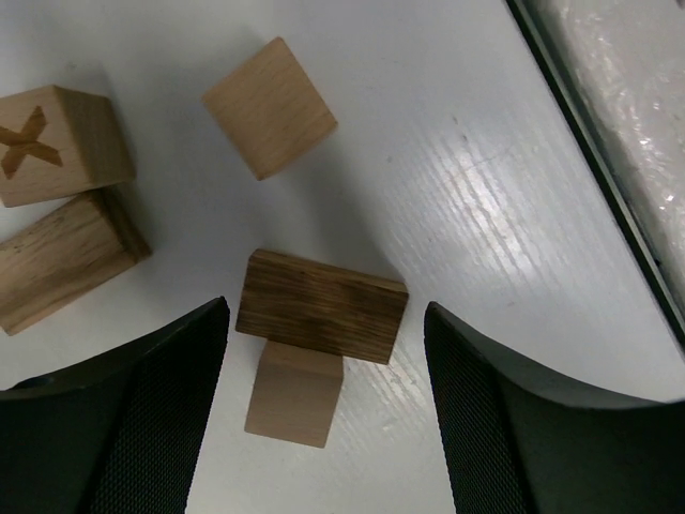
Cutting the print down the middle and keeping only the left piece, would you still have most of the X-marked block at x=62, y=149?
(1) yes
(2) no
1
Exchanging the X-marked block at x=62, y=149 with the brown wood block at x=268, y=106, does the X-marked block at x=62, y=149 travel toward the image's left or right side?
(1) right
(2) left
1
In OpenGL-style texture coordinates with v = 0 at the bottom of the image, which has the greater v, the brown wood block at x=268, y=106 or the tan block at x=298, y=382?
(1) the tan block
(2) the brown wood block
2
